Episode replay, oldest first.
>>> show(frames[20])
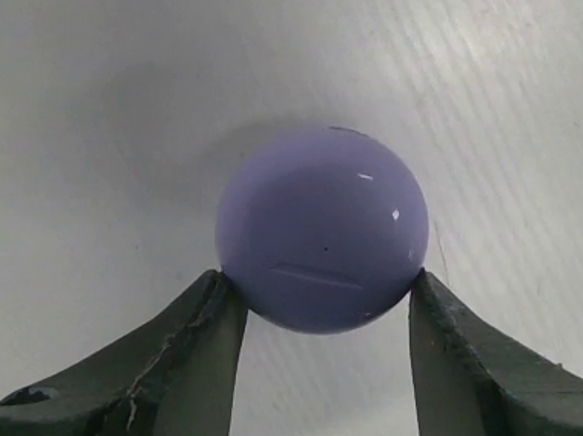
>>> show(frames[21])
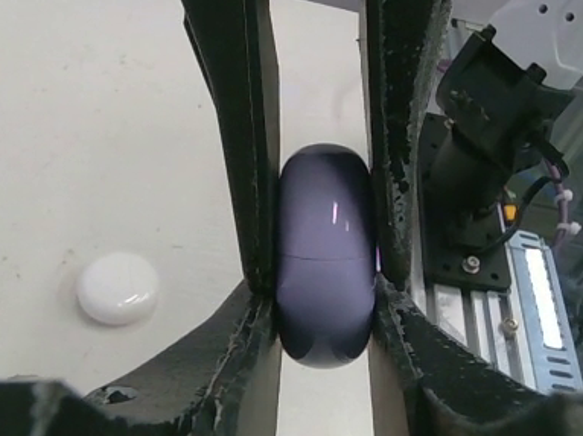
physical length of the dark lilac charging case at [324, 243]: 2in
